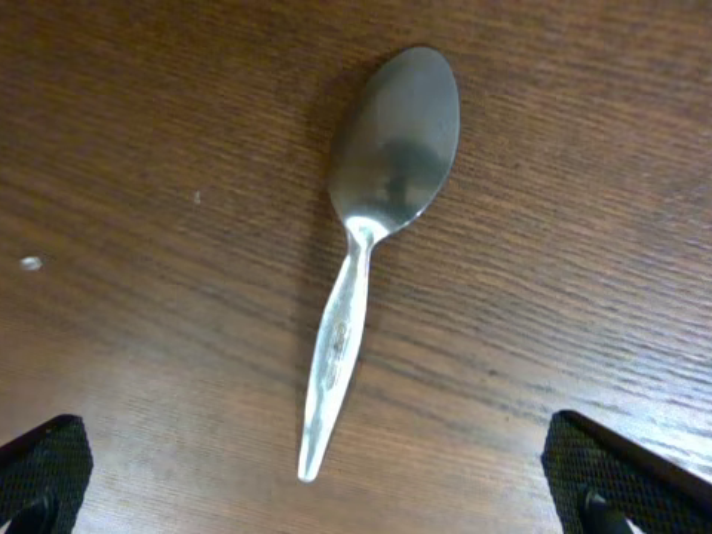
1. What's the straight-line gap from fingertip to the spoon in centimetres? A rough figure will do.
7cm away.
